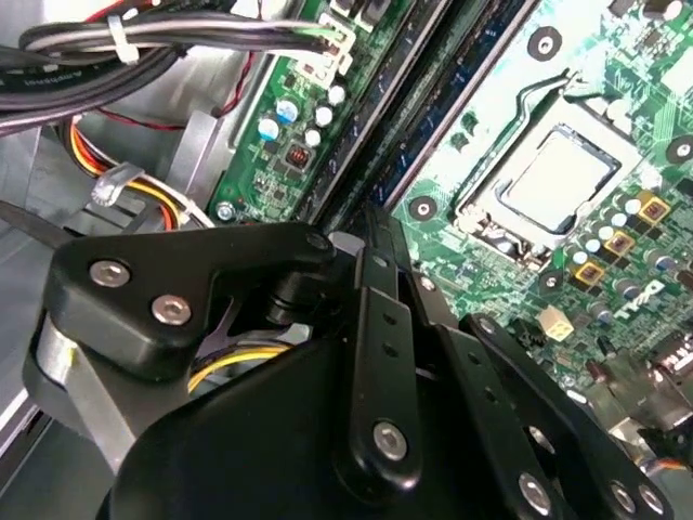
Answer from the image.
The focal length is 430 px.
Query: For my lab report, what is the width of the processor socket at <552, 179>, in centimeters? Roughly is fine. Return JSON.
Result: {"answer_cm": 6}
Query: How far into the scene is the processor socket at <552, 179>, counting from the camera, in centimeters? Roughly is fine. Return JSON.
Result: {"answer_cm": 17}
